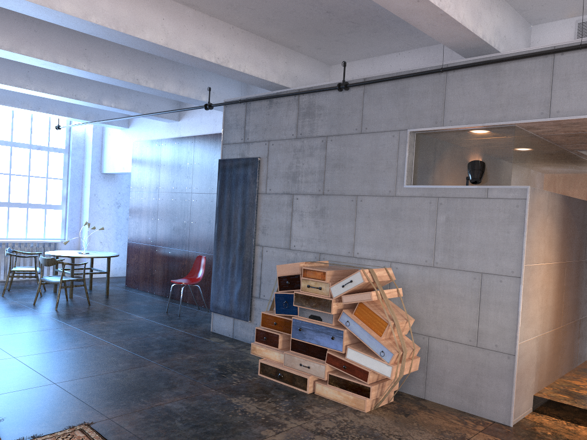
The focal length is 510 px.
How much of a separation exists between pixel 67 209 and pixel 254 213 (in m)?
7.22

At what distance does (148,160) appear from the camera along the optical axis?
10.6 m

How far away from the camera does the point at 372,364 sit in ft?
15.2

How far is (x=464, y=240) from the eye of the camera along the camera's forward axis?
485cm

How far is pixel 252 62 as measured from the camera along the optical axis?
628 cm

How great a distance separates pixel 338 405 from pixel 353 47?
4381 millimetres

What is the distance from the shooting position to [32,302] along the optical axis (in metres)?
8.75

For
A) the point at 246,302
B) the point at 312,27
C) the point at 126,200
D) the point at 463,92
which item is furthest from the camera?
the point at 126,200

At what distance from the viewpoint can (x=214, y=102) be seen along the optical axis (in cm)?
811

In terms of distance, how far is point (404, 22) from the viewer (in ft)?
18.4

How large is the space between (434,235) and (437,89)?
146cm

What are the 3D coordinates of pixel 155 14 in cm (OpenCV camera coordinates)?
(-166, -225, 526)

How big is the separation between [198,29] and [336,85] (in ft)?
5.46

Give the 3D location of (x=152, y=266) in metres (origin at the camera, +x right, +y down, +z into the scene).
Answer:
(-3.34, 0.73, 10.40)

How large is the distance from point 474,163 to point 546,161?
1068mm

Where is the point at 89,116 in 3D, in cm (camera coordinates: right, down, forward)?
(-470, -238, 1055)

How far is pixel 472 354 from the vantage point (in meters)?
4.77

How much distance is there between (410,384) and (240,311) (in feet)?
8.82

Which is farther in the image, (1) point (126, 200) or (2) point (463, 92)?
(1) point (126, 200)

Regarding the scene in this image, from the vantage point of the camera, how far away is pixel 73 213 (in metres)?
12.0

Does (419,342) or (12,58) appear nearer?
(419,342)

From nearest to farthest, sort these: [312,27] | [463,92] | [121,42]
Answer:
[463,92] < [121,42] < [312,27]

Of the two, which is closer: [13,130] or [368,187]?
[368,187]
